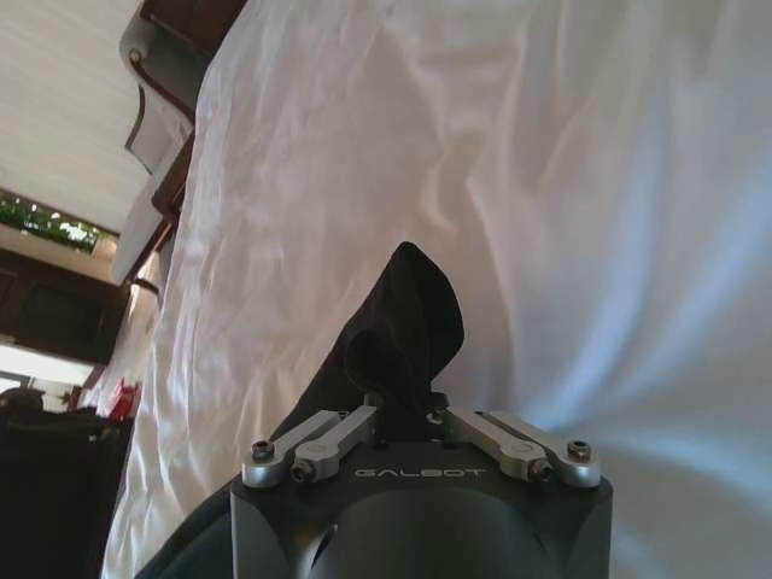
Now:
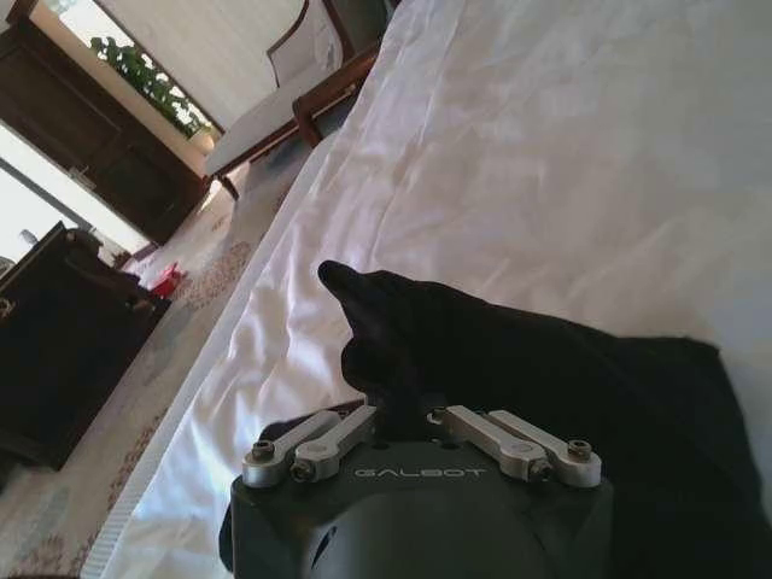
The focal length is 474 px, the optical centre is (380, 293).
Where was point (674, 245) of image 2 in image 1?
[351, 304]
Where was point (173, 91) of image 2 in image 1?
[54, 215]
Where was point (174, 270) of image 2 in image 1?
[123, 387]
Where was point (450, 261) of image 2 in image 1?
[238, 356]
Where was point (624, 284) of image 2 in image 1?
[324, 350]
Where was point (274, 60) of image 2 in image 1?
[135, 151]
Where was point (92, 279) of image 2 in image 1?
[42, 430]
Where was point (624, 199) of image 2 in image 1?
[326, 268]
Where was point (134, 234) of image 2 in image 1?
[75, 366]
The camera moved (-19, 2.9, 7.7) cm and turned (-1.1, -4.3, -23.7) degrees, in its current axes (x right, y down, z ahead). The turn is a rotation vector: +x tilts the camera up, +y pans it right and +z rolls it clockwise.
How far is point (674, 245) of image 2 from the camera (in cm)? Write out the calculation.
Same point in image 1: (351, 304)
Lens distortion: small
Corrected for the turn = (351, 304) rotated by (1.1, 4.3, 23.7) degrees = (385, 290)
Disparity in x = 385 - 674 = -289 px
Pixels from centre = 385 - 380 = 5 px
Depth = (focal length * move right - pixels from centre * move ahead) / disparity = (474 * (-19) - 5 * 7.7) / (-289) = (-9006 - 38.5) / (-289) = -9044.5 / (-289) = 31.3 cm
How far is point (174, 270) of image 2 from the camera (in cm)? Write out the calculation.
Same point in image 1: (123, 387)
Lens distortion: small
Corrected for the turn = (123, 387) rotated by (1.1, 4.3, 23.7) degrees = (153, 275)
Disparity in x = 153 - 174 = -21 px
Pixels from centre = 153 - 380 = -227 px
Depth = (focal length * move right - pixels from centre * move ahead) / disparity = (474 * (-19) - (-227) * 7.7) / (-21) = (-9006 - (-1747.9)) / (-21) = -7258.1 / (-21) = 345.6 cm
